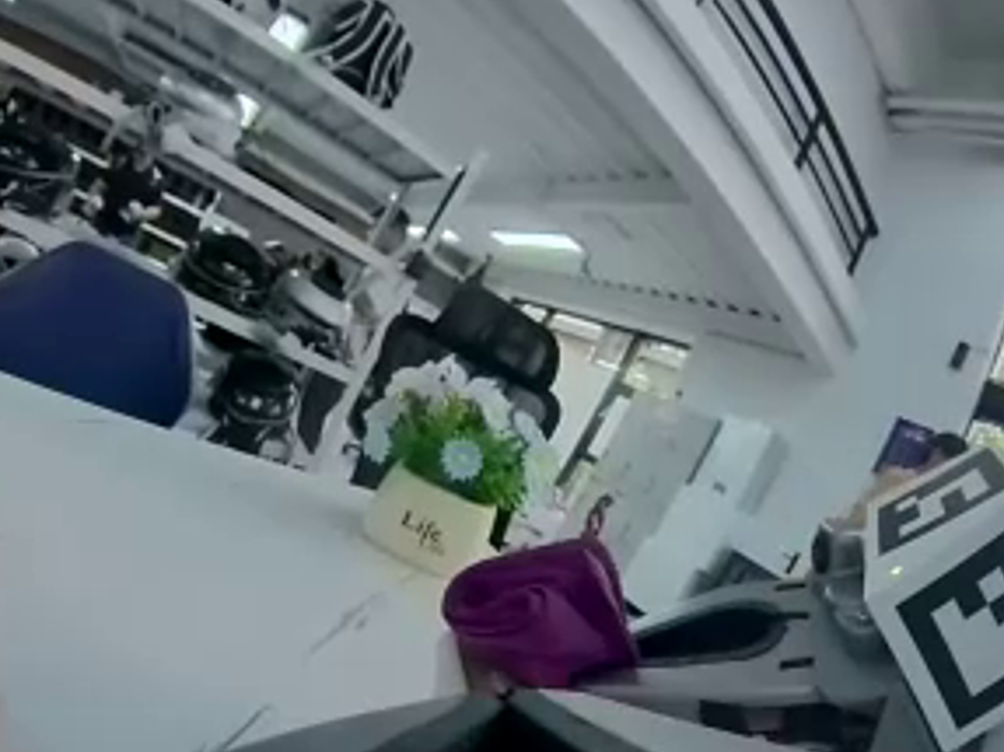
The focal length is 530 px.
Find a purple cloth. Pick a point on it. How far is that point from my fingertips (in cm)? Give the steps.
Where the fingertips would meet: at (540, 667), depth ≈ 11.0 cm
Purple cloth: at (536, 617), depth ≈ 21.4 cm
Ahead = object depth - fingertip depth = 21.4 - 11.0 = 10.4 cm
Right of the fingertips ≈ 0.6 cm
Down from the fingertips ≈ 2.8 cm
Straight-line distance = sqrt(ahead^2 + right^2 + down^2) = sqrt(10.4^2 + 0.6^2 + 2.8^2) = 10.8 cm
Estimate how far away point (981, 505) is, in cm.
13.3
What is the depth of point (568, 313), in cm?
527.3
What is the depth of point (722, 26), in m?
2.338
